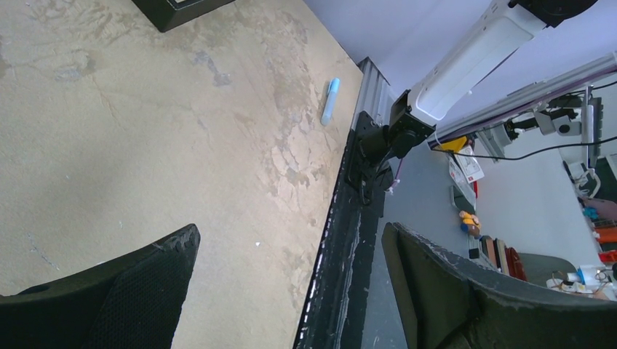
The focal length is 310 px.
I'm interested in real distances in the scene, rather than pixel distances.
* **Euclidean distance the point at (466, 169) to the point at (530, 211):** 200.4 cm
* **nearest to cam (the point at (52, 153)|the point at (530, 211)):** the point at (52, 153)
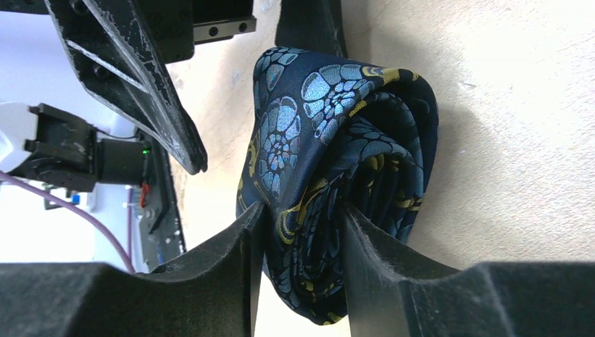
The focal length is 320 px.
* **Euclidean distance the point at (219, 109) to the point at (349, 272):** 25.2 cm
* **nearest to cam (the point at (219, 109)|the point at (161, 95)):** the point at (161, 95)
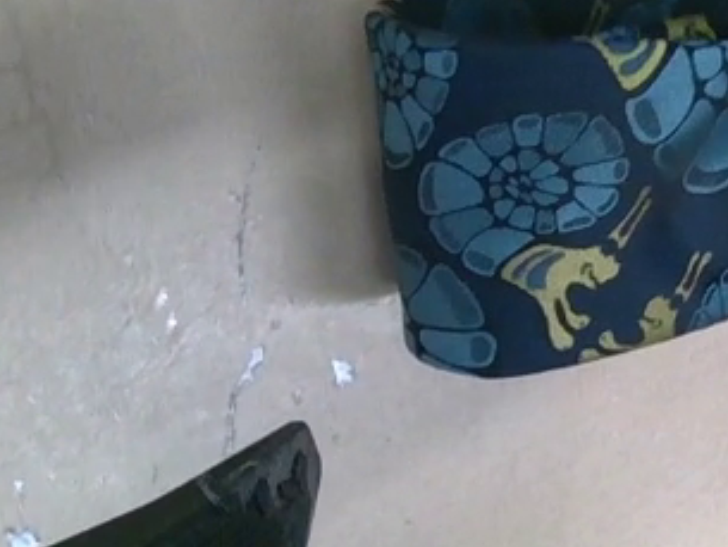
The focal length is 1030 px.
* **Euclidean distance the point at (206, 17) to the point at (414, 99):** 4.7 cm
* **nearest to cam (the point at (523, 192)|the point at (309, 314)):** the point at (523, 192)
